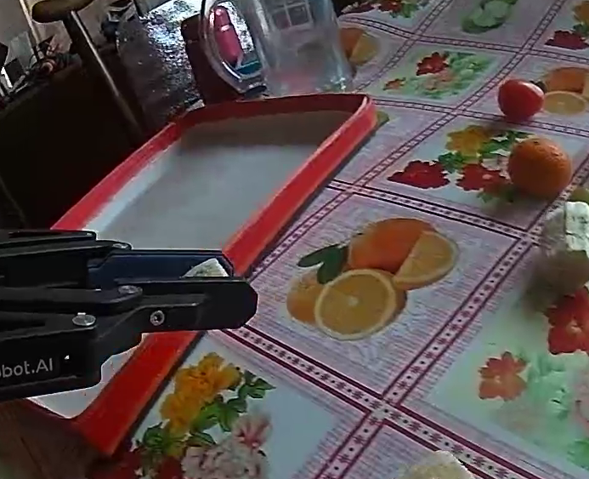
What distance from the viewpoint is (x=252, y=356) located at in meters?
0.247

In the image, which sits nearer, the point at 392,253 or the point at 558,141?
the point at 392,253

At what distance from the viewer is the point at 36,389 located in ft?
0.413

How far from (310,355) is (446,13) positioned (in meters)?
0.453

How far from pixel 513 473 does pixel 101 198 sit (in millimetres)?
391

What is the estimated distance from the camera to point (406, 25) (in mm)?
538

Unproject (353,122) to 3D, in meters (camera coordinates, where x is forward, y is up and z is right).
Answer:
(0.356, 0.082, 0.037)

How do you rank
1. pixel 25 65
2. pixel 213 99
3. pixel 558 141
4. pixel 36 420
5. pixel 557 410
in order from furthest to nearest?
pixel 25 65 > pixel 213 99 > pixel 558 141 > pixel 36 420 > pixel 557 410

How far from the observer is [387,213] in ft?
1.003

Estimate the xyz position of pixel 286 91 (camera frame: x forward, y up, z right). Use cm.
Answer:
(48.8, 14.1, -1.3)

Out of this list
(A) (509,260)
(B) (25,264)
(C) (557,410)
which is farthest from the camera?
(A) (509,260)

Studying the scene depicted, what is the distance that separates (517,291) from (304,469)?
12.5 centimetres

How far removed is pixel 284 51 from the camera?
1.518 feet

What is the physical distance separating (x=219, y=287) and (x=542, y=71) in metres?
0.366

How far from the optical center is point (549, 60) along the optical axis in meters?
0.418

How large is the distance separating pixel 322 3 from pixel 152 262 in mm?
321

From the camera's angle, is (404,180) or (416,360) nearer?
(416,360)

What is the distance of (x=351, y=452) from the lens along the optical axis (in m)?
0.186

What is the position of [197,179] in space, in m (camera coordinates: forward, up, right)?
(0.430, 0.051, -0.081)

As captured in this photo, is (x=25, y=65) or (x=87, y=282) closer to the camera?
(x=87, y=282)

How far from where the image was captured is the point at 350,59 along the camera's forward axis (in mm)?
535

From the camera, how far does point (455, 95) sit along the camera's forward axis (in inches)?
16.57
